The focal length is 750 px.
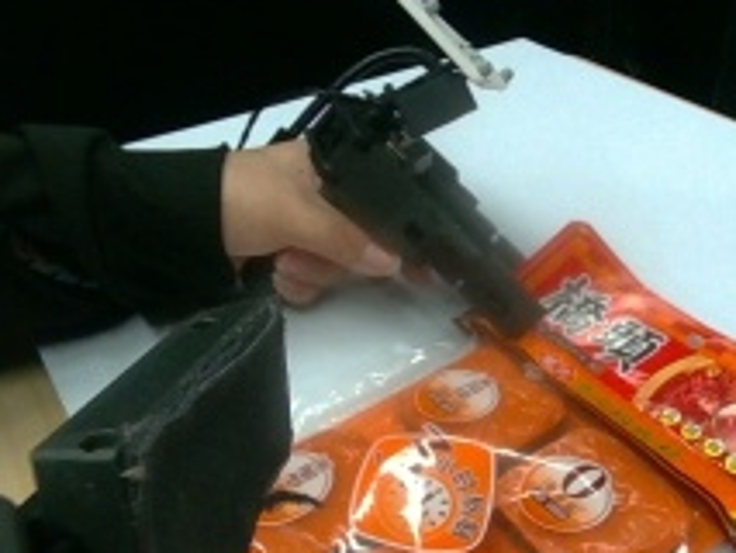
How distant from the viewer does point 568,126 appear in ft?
1.886

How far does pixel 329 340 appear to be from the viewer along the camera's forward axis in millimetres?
395

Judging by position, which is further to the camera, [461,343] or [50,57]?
[50,57]

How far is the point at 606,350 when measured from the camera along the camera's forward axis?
1.131 feet

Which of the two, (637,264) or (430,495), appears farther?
(637,264)

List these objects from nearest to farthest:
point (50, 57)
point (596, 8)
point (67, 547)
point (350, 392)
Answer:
1. point (67, 547)
2. point (350, 392)
3. point (50, 57)
4. point (596, 8)

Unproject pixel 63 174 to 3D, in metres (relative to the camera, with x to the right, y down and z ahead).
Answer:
(-0.139, -0.047, 0.385)

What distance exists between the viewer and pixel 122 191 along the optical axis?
39.0 cm

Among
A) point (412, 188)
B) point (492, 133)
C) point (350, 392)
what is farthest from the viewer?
point (492, 133)

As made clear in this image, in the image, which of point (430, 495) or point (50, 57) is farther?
point (50, 57)

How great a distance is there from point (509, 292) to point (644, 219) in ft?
0.525

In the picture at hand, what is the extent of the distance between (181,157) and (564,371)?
220 mm

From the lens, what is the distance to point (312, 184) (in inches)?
14.99

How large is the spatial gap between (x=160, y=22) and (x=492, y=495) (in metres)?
1.117

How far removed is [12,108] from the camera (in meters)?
1.179

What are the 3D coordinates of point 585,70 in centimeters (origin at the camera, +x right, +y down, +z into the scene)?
(19.7, -18.7, 66.5)

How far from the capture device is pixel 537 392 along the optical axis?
32.1 cm

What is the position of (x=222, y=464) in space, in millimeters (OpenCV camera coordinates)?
(-15, 19, 81)

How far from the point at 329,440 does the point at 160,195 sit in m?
0.154

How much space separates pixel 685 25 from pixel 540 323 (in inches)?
54.05

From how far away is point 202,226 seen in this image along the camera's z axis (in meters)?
0.392

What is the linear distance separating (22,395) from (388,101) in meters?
0.239

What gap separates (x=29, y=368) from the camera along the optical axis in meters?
0.431
